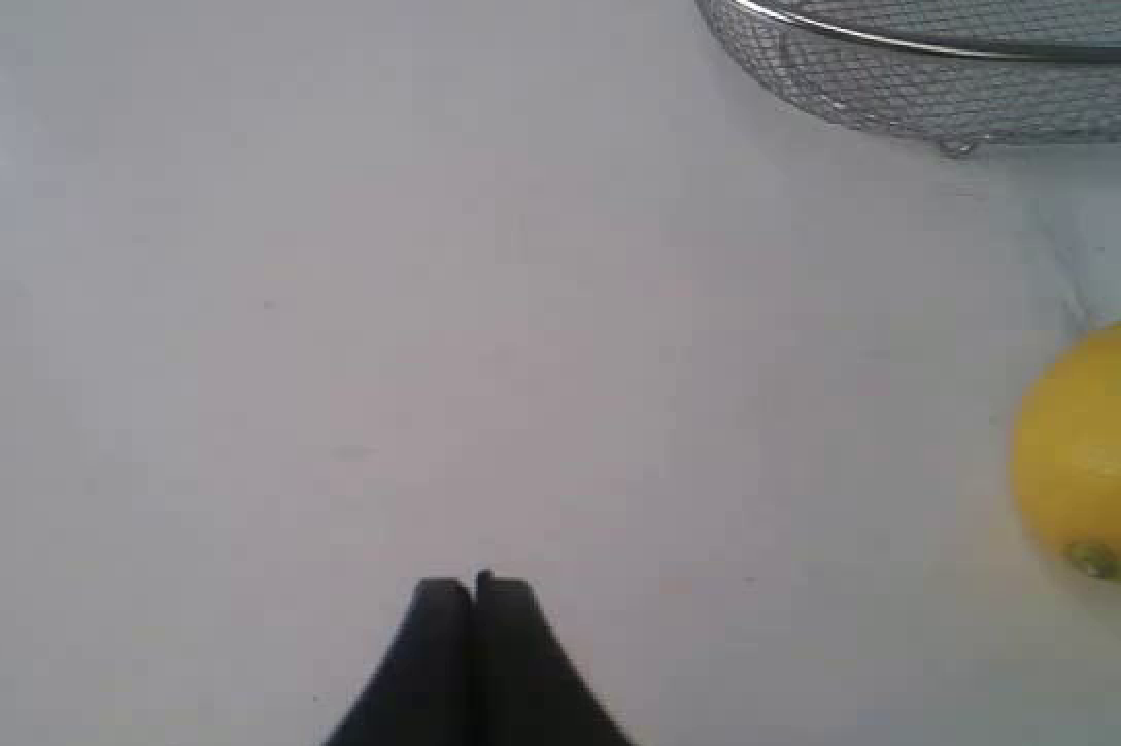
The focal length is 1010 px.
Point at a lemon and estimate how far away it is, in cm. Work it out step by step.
Location: (1068, 427)
Endpoints: (1066, 355), (1066, 559)
Size in pixels = 559 - 355 = 204 px
Physical size: about 4.3 cm
Distance = focal length * physical size / size in pixels = 1010 * 4.3 / 204 = 21.3 cm
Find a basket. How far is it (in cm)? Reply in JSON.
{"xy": [953, 42], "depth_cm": 26.4}
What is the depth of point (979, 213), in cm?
31.4
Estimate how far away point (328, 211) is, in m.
0.348
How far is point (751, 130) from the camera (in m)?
0.356
